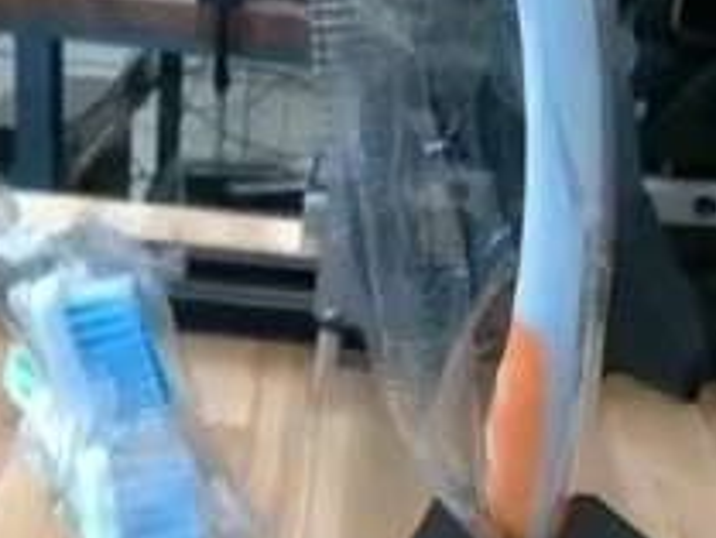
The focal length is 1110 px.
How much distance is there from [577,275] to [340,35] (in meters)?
0.03

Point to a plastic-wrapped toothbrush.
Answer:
(519, 262)

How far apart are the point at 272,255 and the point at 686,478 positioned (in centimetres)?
26.7

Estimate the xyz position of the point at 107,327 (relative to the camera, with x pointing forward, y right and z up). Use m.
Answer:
(0.175, -0.039, -0.009)

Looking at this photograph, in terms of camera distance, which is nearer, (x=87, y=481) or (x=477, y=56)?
(x=477, y=56)

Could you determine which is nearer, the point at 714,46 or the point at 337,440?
the point at 714,46

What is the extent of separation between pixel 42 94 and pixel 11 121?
43.2cm

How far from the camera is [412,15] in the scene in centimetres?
10.5

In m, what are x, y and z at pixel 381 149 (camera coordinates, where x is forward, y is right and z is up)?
(0.108, 0.003, 0.011)

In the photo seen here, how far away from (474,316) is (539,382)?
0.01 m

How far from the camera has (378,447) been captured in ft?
1.61

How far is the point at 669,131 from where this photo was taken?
0.870 ft

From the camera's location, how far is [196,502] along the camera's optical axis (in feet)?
0.54

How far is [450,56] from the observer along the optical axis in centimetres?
10.6

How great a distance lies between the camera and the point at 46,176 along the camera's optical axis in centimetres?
170.6

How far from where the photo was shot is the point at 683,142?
0.27 m

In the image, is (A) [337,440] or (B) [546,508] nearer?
(B) [546,508]

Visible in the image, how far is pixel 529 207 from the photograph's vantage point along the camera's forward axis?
10.5 cm
